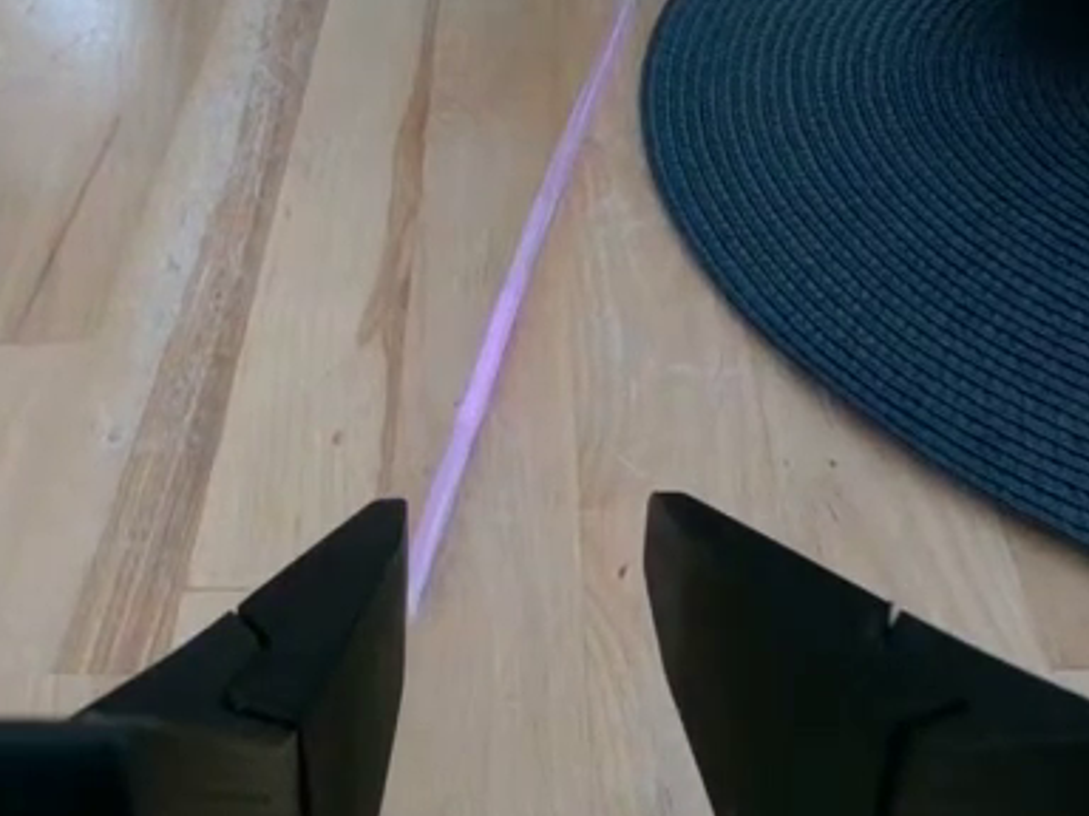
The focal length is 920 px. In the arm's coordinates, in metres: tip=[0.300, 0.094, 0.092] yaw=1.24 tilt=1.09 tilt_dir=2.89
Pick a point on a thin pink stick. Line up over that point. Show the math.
Thin pink stick: pixel (514, 284)
Where the gripper would land: (561, 788)
Error right in the picture ≈ 0.000 m
Error up in the picture ≈ 0.139 m
Picture right, in the arm's axes = (cos(yaw), sin(yaw)) = (cos(1.24), sin(1.24)) = (0.325, 0.946)
Picture up, in the arm's axes = (-sin(yaw), cos(yaw)) = (-0.946, 0.325)
Move = error right × picture right + error up × picture up = 0.000 × (0.325, 0.946) + 0.139 × (-0.946, 0.325) = (-0.131, 0.045) m
Goal = tip + move = (0.300, 0.094) + (-0.131, 0.045) = (0.169, 0.139) m
Distance to move = √((-0.131)² + 0.045²) = 0.139 m
Lined up to begin with (within 0.02 m)? 0.139 ≥ 0.02, so no
